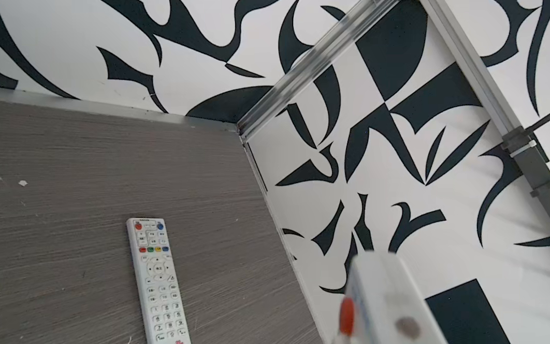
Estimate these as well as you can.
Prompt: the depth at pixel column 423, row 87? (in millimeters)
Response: That's 587 mm.

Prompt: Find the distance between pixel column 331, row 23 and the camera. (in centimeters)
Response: Somewhere near 66.6 cm.

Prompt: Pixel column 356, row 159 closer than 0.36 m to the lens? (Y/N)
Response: N.

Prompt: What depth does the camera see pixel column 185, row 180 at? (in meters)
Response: Roughly 0.611 m.

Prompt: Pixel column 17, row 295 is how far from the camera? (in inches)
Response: 15.1 in.

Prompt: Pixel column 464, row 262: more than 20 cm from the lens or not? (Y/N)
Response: Y.

